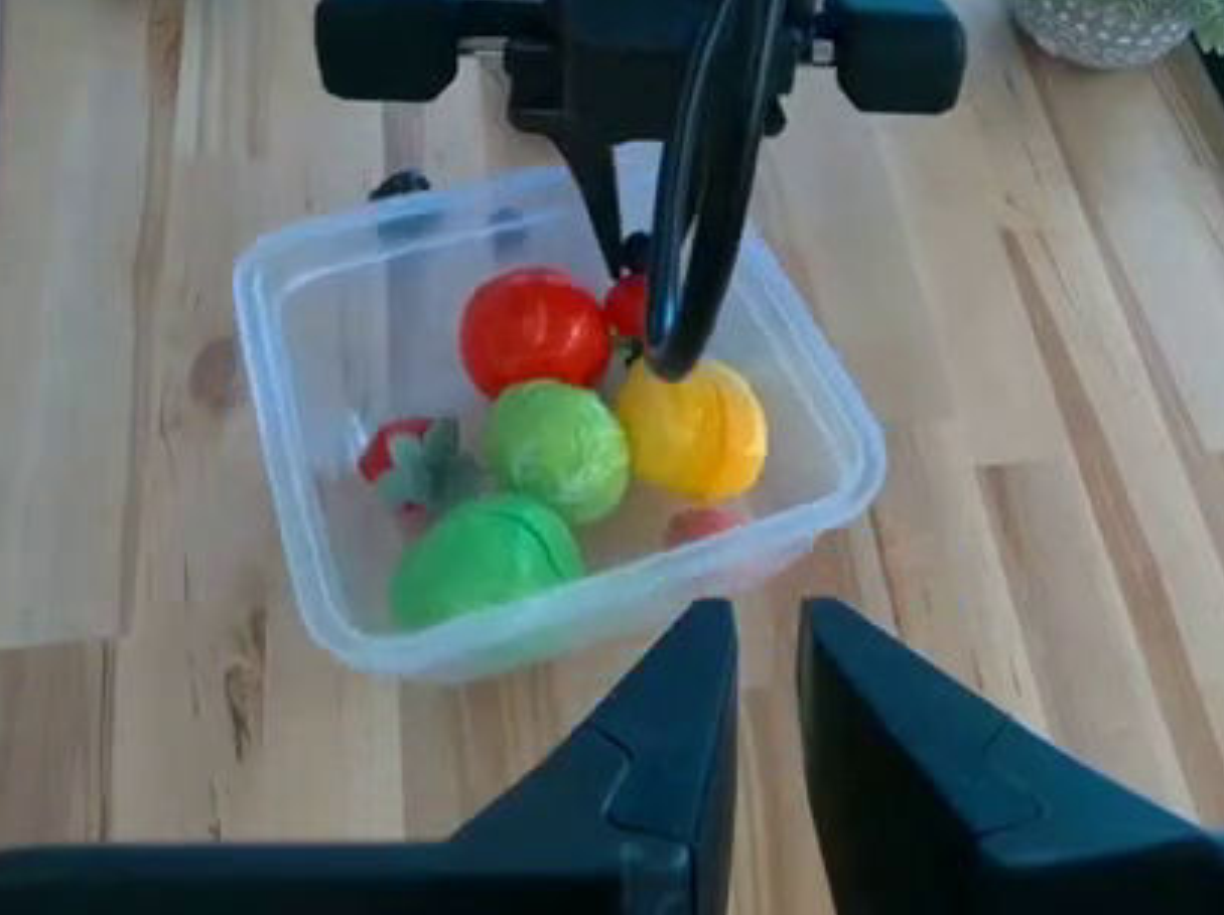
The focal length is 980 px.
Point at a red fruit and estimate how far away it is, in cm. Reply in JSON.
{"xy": [530, 321], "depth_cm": 34.9}
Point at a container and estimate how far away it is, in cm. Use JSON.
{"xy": [361, 276], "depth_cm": 40.0}
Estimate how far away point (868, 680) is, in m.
0.082
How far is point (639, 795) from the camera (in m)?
0.063
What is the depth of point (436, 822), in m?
0.328
